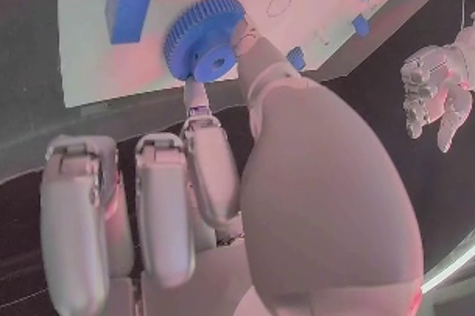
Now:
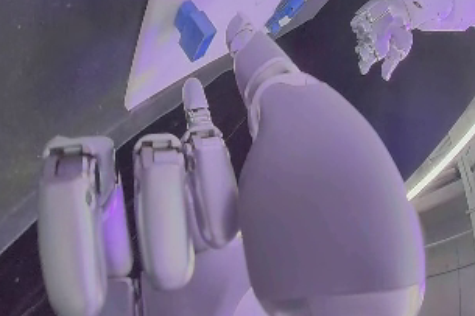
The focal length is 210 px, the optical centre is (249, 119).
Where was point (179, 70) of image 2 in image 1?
[149, 79]
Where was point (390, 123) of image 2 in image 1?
[417, 207]
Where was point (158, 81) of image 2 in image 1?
[111, 83]
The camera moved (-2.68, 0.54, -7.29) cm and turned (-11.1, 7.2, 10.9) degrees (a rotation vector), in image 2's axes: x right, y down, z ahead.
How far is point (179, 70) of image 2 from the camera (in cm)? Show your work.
Same point in image 1: (149, 79)
Lens distortion: too large to triangulate
Depth ≈ 19.9 cm
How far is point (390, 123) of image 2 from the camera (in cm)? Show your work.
Same point in image 1: (417, 207)
Lens distortion: too large to triangulate
Depth ≈ 110.6 cm
